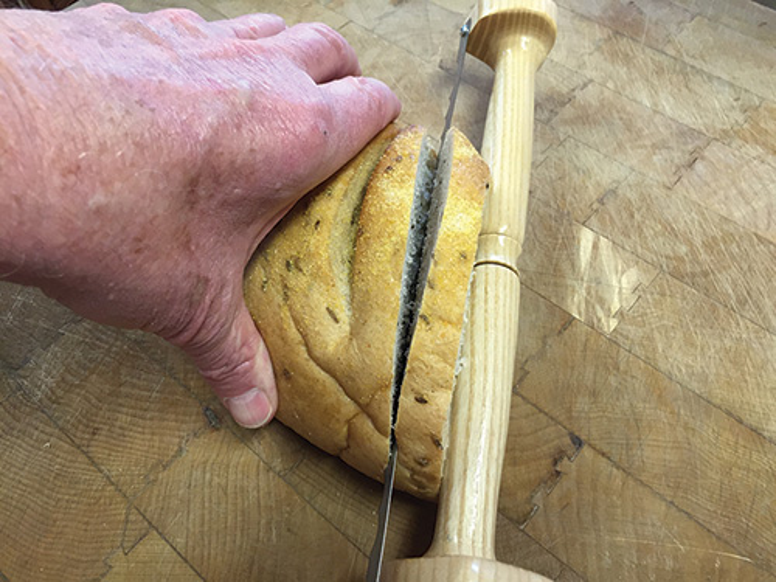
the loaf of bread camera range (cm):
31.7
